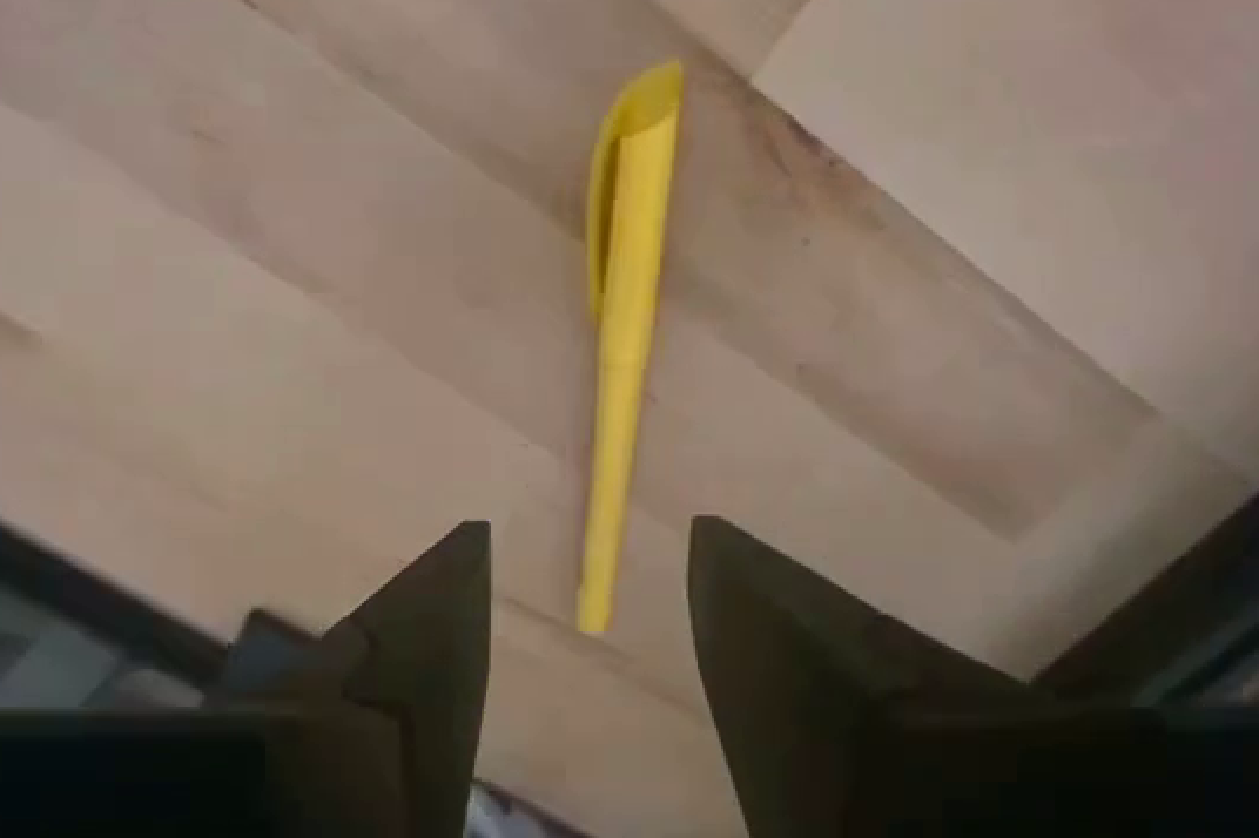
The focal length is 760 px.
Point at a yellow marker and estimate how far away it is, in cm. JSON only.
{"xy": [625, 322], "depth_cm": 16.8}
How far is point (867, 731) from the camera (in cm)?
6.1
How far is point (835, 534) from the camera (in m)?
0.201
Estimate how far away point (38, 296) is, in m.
0.182
